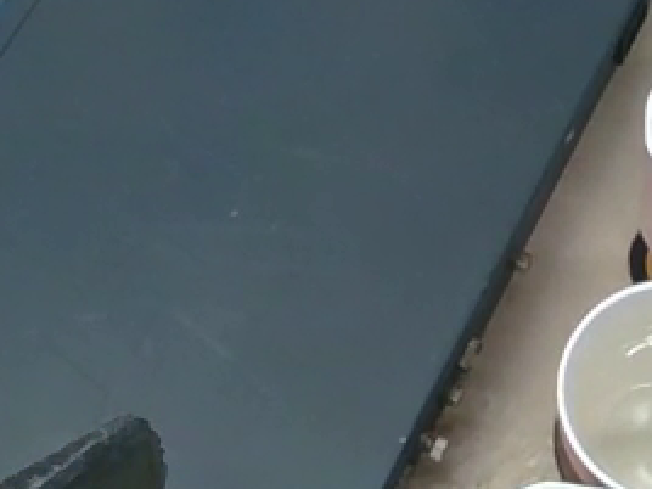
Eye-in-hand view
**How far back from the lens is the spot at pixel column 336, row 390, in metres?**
0.443

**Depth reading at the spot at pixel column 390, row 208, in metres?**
0.470

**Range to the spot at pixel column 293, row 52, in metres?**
0.511

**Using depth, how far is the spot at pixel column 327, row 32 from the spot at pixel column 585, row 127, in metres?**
0.129

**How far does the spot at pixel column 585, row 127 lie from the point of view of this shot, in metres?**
0.495

